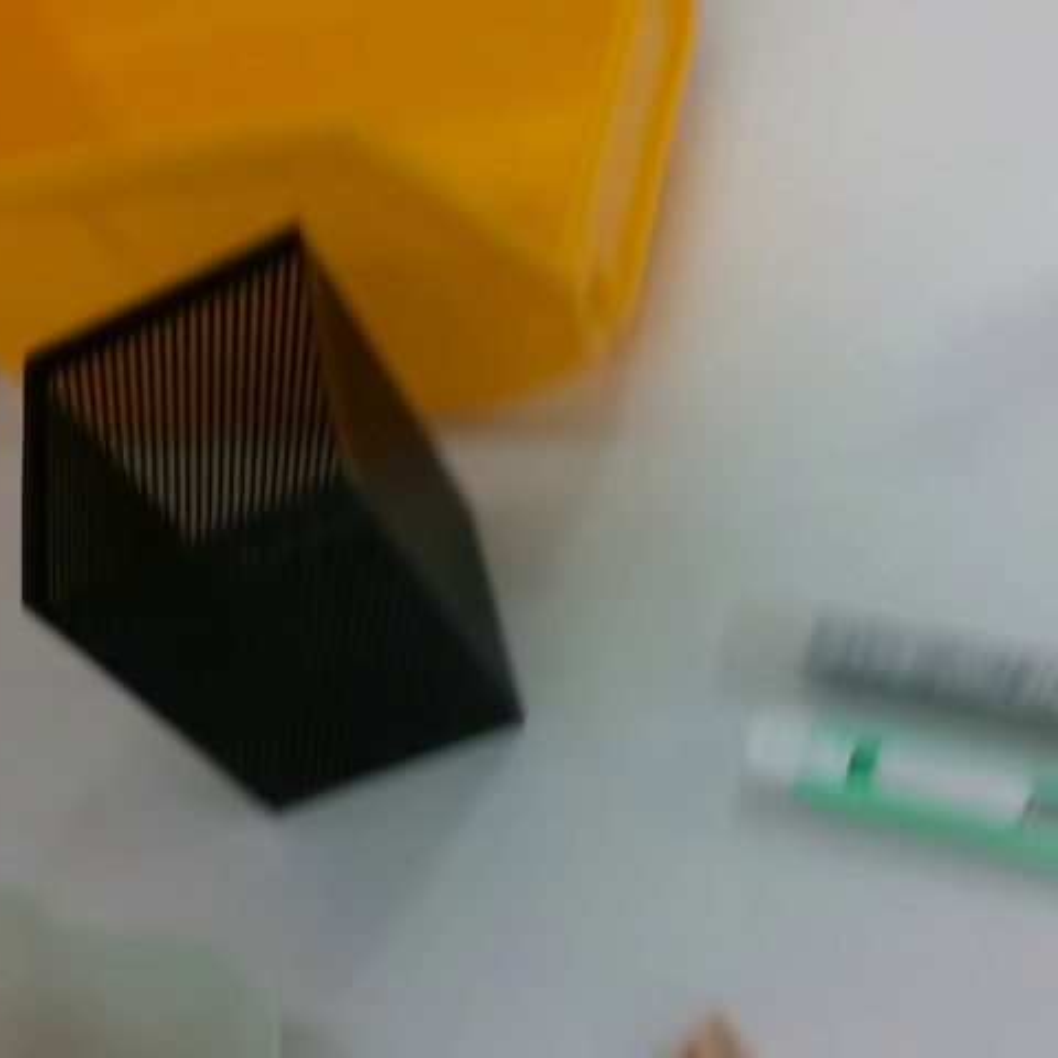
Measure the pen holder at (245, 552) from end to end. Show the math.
Physical size ≈ 12.2 cm
Endpoints: (126, 314), (357, 780)
Size in pixels = √((357 − 126)² + (780 − 314)²) = 520 px
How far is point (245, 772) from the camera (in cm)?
31.0
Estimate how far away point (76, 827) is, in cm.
36.1
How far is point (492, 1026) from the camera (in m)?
0.284
